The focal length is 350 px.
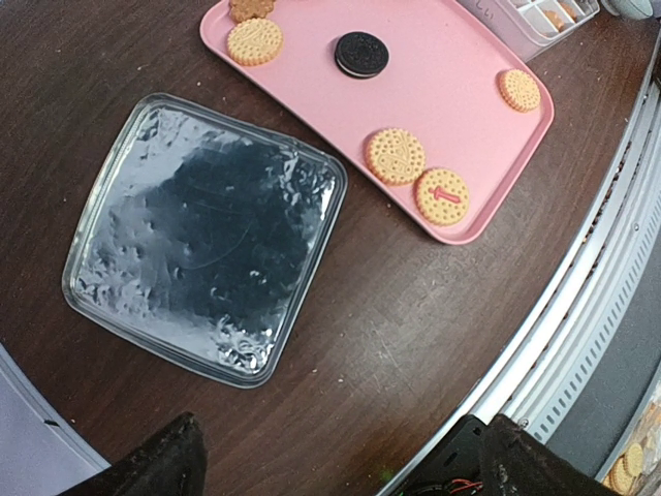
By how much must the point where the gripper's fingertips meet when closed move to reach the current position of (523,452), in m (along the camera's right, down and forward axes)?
(0.044, -0.005, -0.024)

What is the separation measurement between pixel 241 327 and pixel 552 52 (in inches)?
17.75

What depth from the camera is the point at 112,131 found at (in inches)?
9.25

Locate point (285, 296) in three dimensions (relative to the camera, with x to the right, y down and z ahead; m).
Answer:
(-0.040, 0.027, 0.253)

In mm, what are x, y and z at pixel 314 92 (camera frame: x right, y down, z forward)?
(-21, -135, 261)

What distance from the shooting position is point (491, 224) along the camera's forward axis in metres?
0.288

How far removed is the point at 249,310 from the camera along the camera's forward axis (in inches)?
9.77

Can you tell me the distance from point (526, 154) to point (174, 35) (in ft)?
1.134

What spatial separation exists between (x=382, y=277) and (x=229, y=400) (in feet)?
0.504

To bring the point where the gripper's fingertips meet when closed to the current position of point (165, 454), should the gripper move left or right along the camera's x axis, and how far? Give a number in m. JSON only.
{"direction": "left", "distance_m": 0.045}

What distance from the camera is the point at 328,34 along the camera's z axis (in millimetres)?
265

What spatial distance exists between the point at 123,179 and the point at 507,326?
35.1 cm

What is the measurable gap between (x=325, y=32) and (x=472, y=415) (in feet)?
1.202

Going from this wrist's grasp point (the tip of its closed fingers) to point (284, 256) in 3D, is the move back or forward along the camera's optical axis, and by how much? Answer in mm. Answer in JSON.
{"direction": "forward", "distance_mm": 161}

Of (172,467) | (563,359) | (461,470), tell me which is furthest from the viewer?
(563,359)

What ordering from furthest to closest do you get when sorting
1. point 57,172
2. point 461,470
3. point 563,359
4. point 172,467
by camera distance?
point 563,359 > point 461,470 > point 57,172 > point 172,467

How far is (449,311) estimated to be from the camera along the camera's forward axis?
0.912ft

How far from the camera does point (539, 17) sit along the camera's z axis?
0.260m

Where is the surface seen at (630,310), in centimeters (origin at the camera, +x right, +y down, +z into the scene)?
(35.3, 6.3, 31.9)

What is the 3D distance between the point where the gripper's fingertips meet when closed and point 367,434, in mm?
194

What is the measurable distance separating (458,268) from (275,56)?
23.5 cm

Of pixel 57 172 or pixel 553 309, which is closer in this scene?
pixel 57 172

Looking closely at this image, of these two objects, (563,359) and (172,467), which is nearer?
(172,467)

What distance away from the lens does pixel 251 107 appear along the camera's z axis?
0.256 meters

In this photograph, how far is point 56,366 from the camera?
0.219 meters

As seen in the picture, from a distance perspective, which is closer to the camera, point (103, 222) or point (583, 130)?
point (103, 222)

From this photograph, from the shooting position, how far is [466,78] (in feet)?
0.941
